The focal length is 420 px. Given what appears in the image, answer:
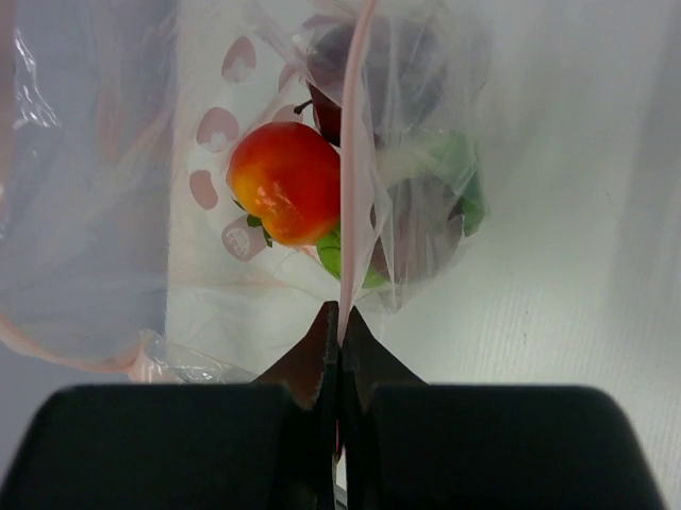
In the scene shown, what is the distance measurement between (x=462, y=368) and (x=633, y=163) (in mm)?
186

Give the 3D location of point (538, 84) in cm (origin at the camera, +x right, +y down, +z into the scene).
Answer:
(13.3, -12.0, 28.2)

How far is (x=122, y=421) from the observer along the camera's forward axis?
1.25 inches

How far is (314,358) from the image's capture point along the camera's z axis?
0.093 metres

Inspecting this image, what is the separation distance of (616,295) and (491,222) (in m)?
0.094

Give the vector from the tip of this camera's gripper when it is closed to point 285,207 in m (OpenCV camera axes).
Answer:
(-0.030, -0.047, 0.077)

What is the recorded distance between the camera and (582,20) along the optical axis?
26.3 centimetres

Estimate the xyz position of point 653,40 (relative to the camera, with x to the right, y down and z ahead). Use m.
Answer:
(0.180, -0.128, 0.241)

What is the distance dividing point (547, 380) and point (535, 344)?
0.026 meters

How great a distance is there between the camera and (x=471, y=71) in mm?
306

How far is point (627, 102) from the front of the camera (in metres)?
0.250

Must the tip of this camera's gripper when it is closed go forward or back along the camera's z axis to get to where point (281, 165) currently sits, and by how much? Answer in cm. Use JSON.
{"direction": "forward", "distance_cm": 7.5}

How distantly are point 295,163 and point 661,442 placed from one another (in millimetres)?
273

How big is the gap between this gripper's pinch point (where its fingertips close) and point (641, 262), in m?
0.209

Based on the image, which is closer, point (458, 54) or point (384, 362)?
point (384, 362)

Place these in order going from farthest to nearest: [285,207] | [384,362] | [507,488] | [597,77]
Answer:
1. [597,77]
2. [285,207]
3. [384,362]
4. [507,488]

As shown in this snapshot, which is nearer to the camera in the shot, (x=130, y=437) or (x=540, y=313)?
(x=130, y=437)

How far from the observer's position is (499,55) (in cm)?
29.9

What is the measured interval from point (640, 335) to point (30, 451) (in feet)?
0.996

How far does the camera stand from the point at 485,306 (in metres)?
0.316

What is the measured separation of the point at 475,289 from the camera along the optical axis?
1.052 feet

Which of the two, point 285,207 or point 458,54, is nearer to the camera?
point 285,207

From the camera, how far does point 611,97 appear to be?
0.837 feet

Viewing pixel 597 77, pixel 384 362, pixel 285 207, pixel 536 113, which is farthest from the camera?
pixel 536 113

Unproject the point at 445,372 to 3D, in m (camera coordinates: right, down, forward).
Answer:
(0.083, 0.093, 0.342)

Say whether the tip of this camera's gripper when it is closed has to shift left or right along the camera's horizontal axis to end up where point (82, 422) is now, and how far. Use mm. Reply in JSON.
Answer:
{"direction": "left", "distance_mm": 18}

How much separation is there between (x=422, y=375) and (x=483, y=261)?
0.113 metres
